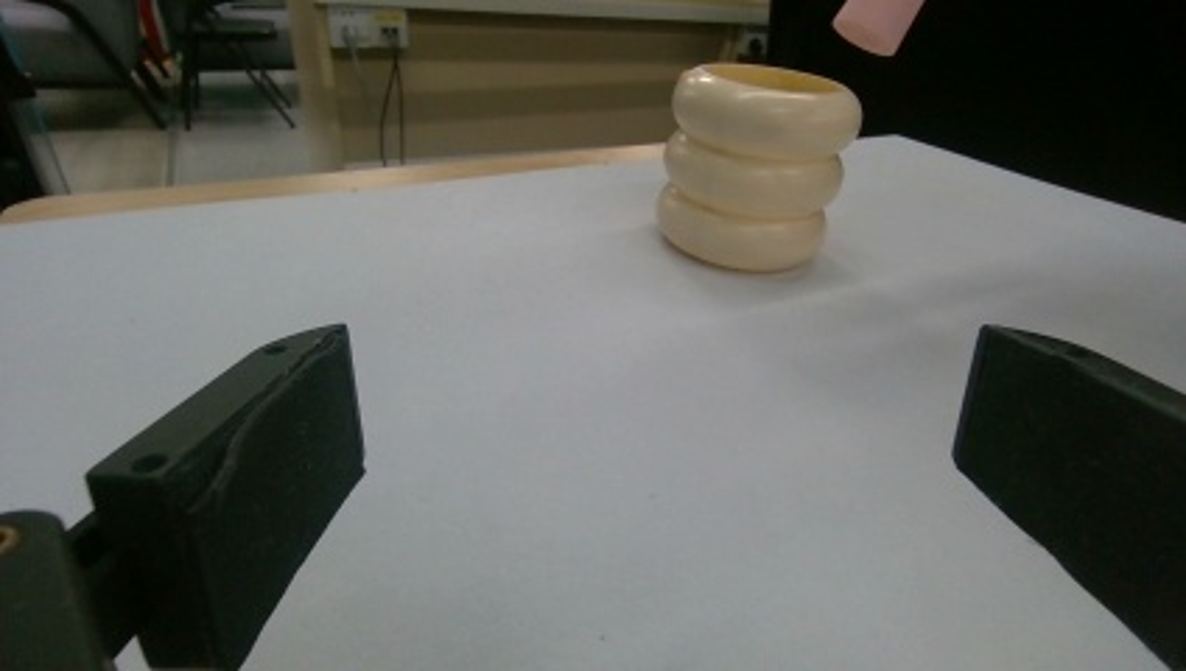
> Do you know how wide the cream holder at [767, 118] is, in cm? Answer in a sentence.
The real width of the cream holder at [767, 118] is roughly 9.7 centimeters.
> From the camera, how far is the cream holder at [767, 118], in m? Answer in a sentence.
From the viewpoint of this photo, the cream holder at [767, 118] is 0.302 meters away.
